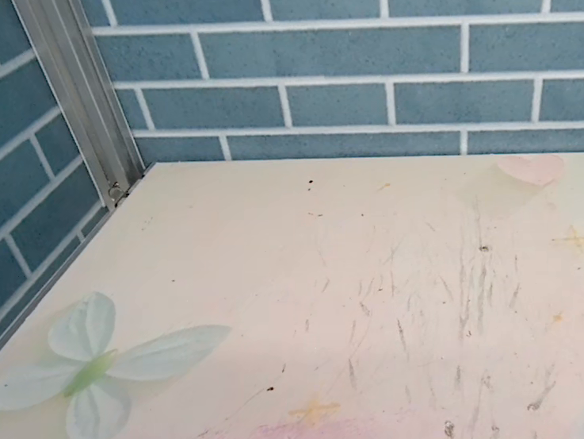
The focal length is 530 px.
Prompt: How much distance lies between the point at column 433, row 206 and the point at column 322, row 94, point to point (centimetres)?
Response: About 15.6 cm, straight-line.

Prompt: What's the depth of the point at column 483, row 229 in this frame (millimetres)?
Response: Roughly 344 mm.

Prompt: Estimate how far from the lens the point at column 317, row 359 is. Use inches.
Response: Looks like 11.1 in.

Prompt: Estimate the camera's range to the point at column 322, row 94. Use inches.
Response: Somewhere near 19.0 in.

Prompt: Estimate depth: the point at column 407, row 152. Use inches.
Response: Looks like 19.2 in.

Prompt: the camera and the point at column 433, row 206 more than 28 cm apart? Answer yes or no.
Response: Yes

